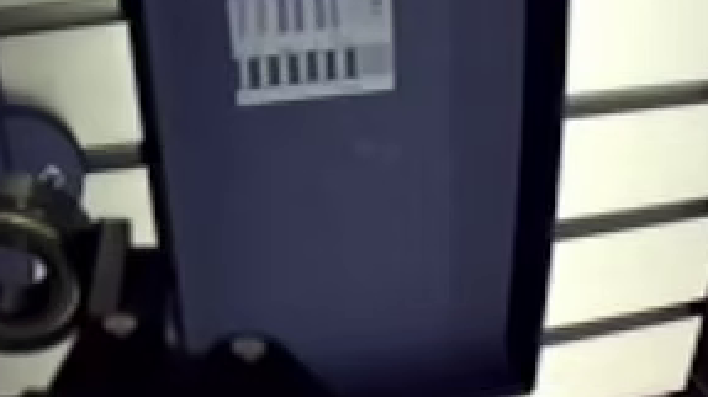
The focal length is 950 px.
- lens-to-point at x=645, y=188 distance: 0.352 meters
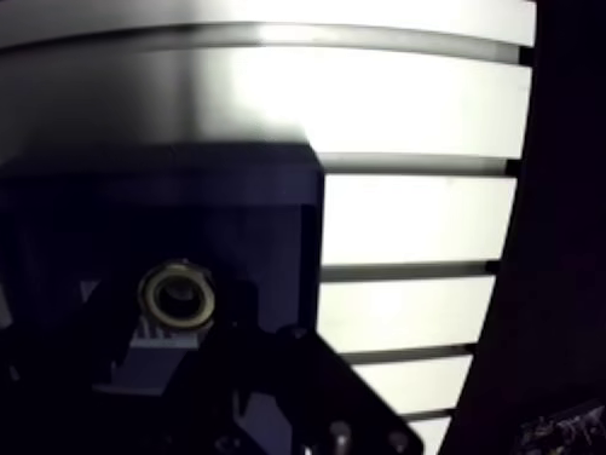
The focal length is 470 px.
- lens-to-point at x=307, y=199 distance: 0.155 meters
